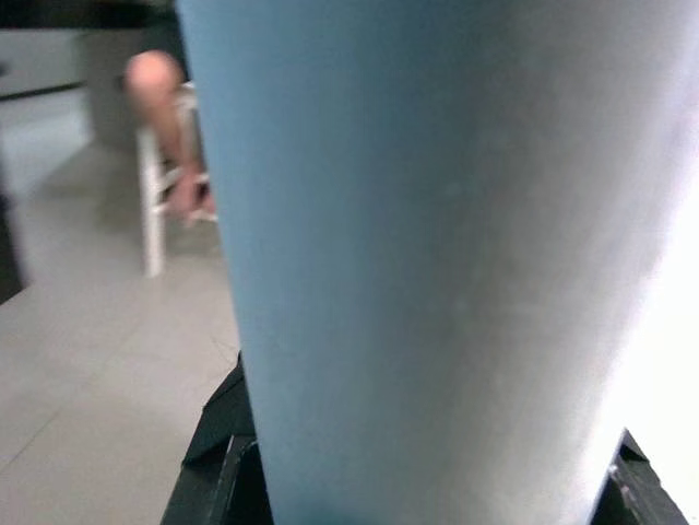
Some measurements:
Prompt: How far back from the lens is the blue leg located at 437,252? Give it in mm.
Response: 44 millimeters from the camera.

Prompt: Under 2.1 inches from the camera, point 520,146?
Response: Yep.

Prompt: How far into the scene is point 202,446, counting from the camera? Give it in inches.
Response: 2.5 inches, roughly.

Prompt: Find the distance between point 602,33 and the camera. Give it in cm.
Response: It's 3.6 centimeters away.

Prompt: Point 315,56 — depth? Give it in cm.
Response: It's roughly 3.8 centimeters from the lens.

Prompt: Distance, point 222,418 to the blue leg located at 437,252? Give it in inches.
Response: Looks like 1.8 inches.

